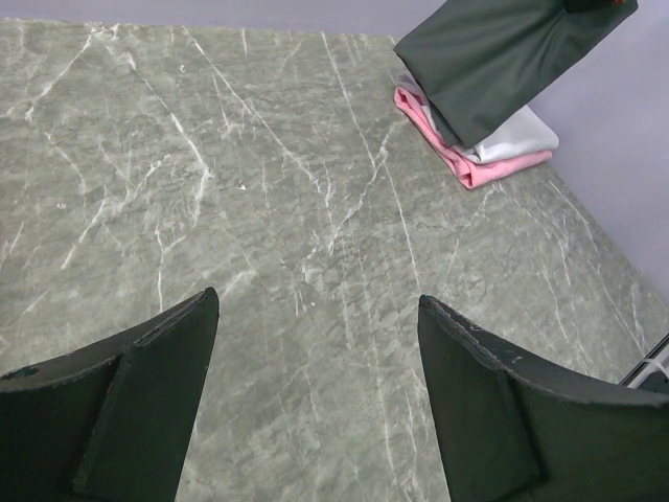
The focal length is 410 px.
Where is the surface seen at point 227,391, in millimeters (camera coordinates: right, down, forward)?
(-91, 119, 352)

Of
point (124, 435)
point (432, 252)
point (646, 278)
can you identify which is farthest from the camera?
point (646, 278)

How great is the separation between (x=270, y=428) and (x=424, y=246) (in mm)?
298

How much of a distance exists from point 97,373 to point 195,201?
1.259 ft

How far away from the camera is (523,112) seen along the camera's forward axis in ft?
2.442

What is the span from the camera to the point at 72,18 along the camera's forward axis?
1.645 ft

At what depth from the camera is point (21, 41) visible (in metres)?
0.457

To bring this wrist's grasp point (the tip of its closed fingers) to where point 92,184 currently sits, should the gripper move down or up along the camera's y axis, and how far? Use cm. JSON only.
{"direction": "up", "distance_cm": 8.6}

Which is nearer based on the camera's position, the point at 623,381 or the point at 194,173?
the point at 194,173

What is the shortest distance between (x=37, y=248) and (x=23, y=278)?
0.030 metres

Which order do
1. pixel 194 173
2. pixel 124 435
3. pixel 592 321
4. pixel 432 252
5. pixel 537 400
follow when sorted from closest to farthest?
pixel 537 400, pixel 124 435, pixel 194 173, pixel 432 252, pixel 592 321

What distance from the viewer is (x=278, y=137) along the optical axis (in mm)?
533

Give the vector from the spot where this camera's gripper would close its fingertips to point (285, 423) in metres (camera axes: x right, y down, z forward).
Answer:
(-0.035, 0.130, 0.207)

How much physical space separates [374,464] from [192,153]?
1.243 ft

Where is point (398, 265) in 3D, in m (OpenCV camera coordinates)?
(0.080, 0.014, 0.499)

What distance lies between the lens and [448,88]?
59.2cm

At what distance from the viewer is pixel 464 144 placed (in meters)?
0.603

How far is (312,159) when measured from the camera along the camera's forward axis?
535 mm

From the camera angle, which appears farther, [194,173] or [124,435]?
[194,173]

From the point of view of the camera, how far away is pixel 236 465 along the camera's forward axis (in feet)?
1.069

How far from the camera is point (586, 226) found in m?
0.711

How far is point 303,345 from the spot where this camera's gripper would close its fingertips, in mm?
262

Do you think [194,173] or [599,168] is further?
[599,168]

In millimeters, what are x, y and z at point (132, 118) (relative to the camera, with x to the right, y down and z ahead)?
(-228, -153, 461)

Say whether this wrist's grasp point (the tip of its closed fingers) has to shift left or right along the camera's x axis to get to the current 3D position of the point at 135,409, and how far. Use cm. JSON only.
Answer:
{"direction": "left", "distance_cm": 3.7}

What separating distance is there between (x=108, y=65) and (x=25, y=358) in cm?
35.7

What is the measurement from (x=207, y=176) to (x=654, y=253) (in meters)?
0.743
